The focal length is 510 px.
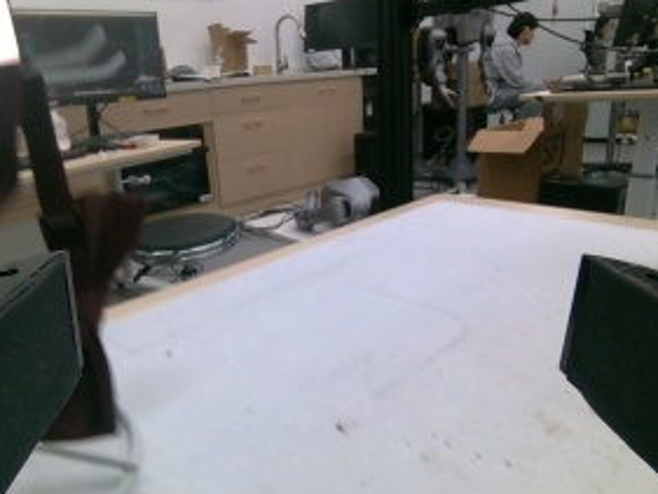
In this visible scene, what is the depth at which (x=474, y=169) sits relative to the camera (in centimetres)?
387.8

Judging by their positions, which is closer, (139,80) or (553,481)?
(553,481)

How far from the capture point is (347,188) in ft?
8.642

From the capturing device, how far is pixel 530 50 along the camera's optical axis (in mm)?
3996

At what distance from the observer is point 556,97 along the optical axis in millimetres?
2047

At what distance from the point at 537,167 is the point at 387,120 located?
1.081m

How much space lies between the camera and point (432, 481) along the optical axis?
10.22 inches

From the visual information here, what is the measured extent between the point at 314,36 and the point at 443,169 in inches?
53.41

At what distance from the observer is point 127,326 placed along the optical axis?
1.392ft

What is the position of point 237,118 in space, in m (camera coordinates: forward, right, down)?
(3.054, -0.562, -0.786)

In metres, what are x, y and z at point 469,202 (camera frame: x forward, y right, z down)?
(0.791, 0.207, -0.067)

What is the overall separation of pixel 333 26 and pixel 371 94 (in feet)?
1.809

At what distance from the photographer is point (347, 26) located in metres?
3.652

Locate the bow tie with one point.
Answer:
(90,247)

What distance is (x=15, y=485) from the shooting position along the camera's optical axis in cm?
25.4

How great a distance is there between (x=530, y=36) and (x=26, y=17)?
3257mm

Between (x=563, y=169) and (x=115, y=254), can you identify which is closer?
(x=115, y=254)

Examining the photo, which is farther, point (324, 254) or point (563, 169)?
point (563, 169)
